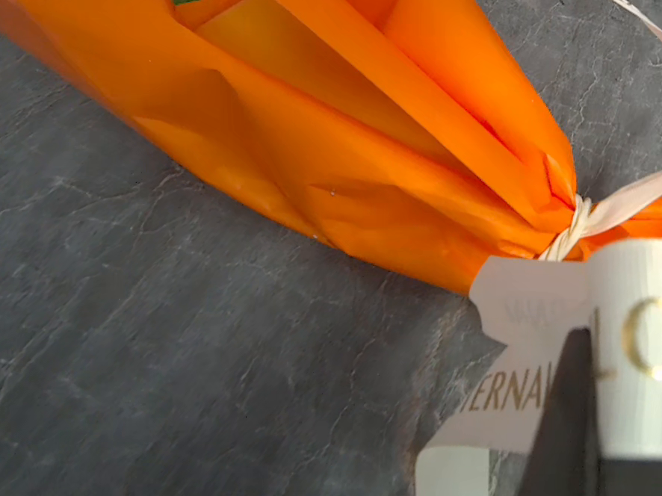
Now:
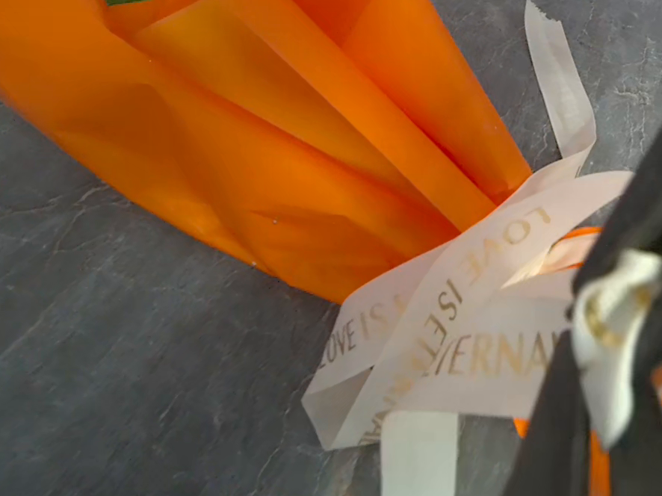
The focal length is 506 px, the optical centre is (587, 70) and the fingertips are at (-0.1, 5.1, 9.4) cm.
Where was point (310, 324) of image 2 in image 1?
[369, 293]
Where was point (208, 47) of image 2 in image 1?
[262, 37]
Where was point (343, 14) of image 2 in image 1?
[382, 0]
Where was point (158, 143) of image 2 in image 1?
[225, 125]
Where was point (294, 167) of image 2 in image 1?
[348, 142]
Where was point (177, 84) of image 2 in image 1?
[239, 69]
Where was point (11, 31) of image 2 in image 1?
[93, 29]
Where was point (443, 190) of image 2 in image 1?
[485, 162]
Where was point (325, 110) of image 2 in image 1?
[371, 90]
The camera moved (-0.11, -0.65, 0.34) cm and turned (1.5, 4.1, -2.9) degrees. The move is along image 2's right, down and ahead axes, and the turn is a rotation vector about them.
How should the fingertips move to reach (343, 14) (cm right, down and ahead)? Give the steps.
In image 1: (382, 0)
Lens distortion: small, but non-square pixels can throw off triangulation
Depth by eye ≈ 22.1 cm
Right of the camera ≈ -10.7 cm
Down from the camera ≈ -2.3 cm
From the fingertips = (right, down, depth) − fingertips = (-10.7, -2.3, 22.1) − (-0.1, 5.1, 9.4) = (-10.6, -7.4, 12.7) cm
Would the fingertips close on that exact spot? no
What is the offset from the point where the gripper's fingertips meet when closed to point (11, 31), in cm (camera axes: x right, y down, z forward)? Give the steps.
In image 1: (93, 29)
Lens distortion: small
Without the rotation = (93, 29) rotated by (-1.5, -4.1, 2.9) degrees = (21, 12)
Disparity in y = 12 − 31 = -19 px
Pixels from centre = 12 − 70 = -58 px
Depth = (focal length × move down − pixels from centre × move ahead) ÷ disparity = (506 × (-0.65) − (-58) × 0.34) ÷ (-19) = (-328.9 − (-19.72)) ÷ (-19) = -309.18 ÷ (-19) = 16.3 cm
Right of the camera ≈ -18.7 cm
Down from the camera ≈ -1.2 cm
From the fingertips = (right, down, depth) − fingertips = (-18.7, -1.2, 16.3) − (-0.1, 5.1, 9.4) = (-18.6, -6.3, 6.9) cm
Would the fingertips close on that exact spot? no
